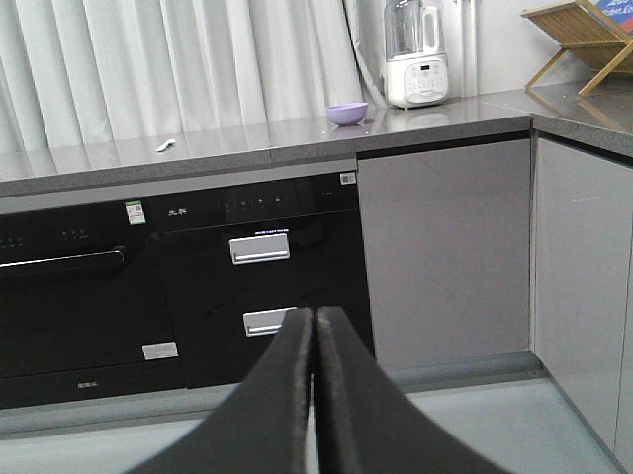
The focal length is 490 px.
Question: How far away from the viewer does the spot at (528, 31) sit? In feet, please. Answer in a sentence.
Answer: From the lens, the spot at (528, 31) is about 6.0 feet away.

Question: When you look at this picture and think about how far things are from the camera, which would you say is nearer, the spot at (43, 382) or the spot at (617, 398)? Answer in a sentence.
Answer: In the comparison between the spot at (43, 382) and the spot at (617, 398), the closer to the camera is the spot at (617, 398).

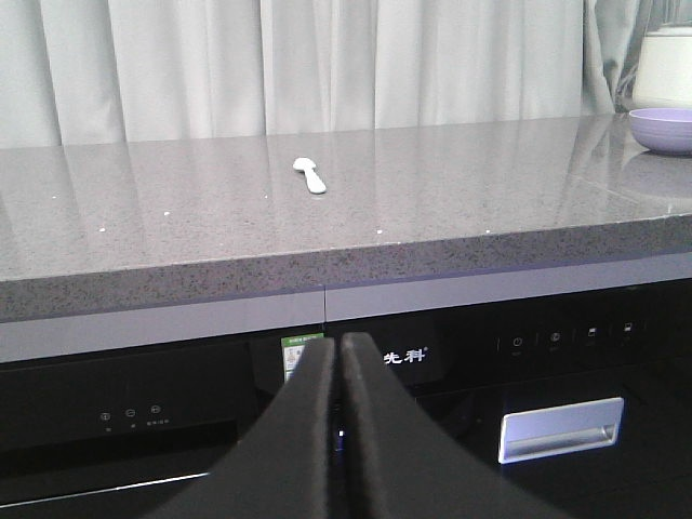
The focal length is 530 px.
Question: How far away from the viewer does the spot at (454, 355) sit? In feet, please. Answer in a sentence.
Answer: From the lens, the spot at (454, 355) is about 2.0 feet away.

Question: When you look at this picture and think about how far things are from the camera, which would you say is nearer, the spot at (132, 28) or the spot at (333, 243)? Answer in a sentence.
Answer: In the comparison between the spot at (132, 28) and the spot at (333, 243), the closer to the camera is the spot at (333, 243).

